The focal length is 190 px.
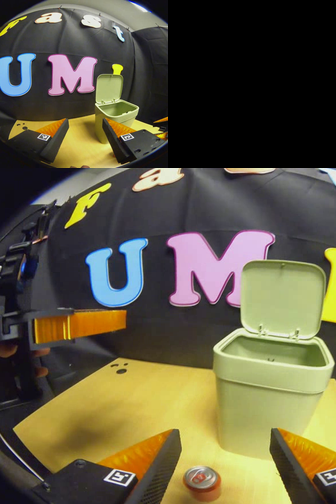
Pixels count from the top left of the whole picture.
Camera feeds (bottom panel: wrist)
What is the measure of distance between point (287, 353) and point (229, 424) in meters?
0.24

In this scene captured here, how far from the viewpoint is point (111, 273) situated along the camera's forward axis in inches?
27.15

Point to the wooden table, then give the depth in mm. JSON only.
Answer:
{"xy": [127, 406], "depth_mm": 585}

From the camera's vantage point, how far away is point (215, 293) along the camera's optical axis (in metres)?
0.58

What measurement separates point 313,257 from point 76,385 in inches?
42.70

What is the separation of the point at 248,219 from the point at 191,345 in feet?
1.88

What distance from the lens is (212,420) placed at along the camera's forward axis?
0.46m

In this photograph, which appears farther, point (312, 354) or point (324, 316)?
point (324, 316)

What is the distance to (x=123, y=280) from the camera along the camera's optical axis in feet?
2.24

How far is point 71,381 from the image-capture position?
84.3 cm

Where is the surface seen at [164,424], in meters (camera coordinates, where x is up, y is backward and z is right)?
(-0.284, -0.478, -0.025)

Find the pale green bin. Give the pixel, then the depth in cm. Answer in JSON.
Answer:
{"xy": [273, 395], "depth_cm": 22.7}

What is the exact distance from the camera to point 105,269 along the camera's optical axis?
68.9cm

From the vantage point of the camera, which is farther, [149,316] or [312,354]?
[149,316]

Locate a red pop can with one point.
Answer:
(202, 482)

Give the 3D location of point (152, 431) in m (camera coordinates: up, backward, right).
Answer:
(-0.296, -0.453, -0.061)

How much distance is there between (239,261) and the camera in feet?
1.65

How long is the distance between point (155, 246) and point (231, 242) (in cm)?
26.4

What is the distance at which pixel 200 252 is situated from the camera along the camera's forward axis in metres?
0.54
